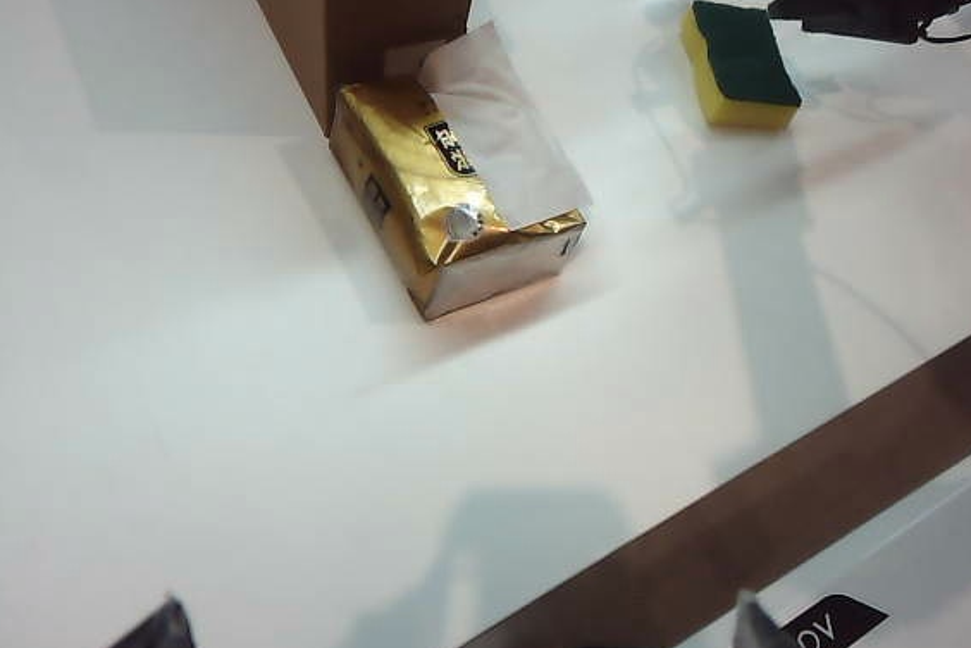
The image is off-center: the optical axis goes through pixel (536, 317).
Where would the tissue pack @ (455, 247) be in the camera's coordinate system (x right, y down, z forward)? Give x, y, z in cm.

-4.4, -3.8, 42.3

